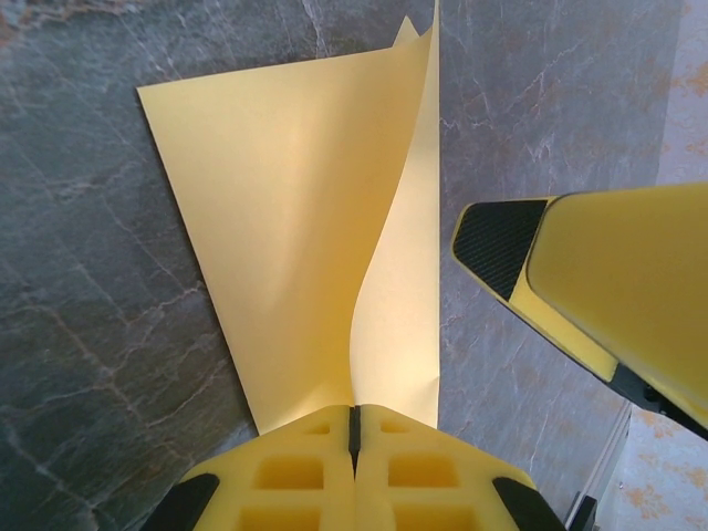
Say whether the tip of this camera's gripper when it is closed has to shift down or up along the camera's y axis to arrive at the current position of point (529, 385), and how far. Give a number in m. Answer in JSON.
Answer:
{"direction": "down", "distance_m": 0.032}

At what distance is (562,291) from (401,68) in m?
0.079

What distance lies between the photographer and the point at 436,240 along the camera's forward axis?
14.1 cm

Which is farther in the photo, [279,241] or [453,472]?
[279,241]

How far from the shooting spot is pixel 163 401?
0.081 m

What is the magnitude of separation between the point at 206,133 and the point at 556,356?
26.6 cm

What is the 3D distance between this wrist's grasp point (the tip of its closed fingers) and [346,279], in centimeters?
3.7

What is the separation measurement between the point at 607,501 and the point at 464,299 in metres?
0.555

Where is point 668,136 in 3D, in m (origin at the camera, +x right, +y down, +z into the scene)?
(0.365, -0.148, 0.492)

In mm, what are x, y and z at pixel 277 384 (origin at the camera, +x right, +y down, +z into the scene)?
(-16, 27, 100)

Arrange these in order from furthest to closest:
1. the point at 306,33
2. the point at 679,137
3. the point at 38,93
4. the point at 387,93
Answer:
the point at 679,137 → the point at 387,93 → the point at 306,33 → the point at 38,93

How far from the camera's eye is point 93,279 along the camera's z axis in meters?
0.069

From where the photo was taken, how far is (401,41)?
115mm

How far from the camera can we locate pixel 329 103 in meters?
0.098

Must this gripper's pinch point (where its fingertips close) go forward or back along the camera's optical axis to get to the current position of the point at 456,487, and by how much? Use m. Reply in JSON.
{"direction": "back", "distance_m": 0.030}

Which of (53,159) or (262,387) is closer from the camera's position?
(53,159)

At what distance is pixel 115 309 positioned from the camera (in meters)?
0.072

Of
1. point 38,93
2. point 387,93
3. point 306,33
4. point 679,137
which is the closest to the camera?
point 38,93

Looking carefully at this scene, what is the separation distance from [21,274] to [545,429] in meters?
0.305

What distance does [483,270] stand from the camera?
4.65 inches

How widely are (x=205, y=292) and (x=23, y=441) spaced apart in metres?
0.036

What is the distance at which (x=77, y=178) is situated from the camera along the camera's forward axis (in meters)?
0.065

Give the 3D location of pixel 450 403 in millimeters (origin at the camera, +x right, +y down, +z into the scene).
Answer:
(40, 54, 172)

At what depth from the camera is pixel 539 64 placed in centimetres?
18.4

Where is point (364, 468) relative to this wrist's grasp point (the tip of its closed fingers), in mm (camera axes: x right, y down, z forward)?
(1, -4, -29)

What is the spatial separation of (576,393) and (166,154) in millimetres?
355

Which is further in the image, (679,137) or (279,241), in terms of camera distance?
(679,137)
